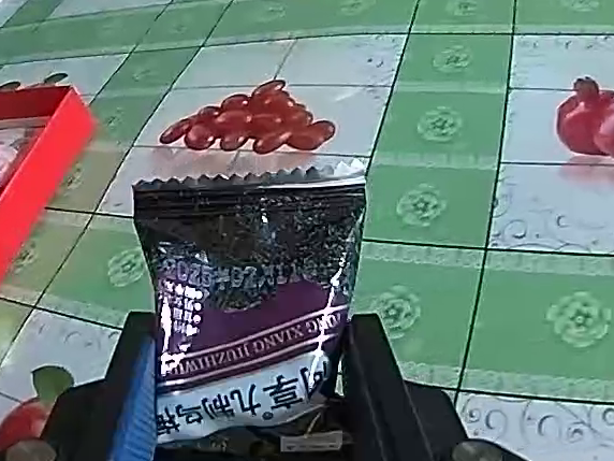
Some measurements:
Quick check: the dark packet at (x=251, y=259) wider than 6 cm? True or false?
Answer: false
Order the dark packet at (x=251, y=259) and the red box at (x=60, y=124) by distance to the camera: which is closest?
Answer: dark packet
